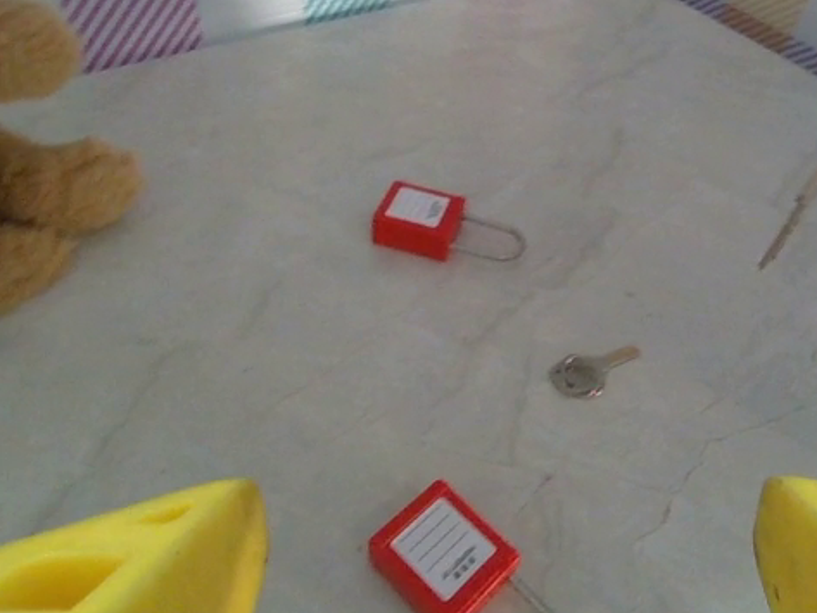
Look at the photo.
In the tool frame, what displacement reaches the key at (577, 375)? right 3.6 cm / down 12.9 cm / forward 21.4 cm
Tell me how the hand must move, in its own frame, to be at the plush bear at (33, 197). left 23.3 cm / down 4.5 cm / forward 24.4 cm
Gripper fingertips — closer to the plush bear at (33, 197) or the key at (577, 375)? key
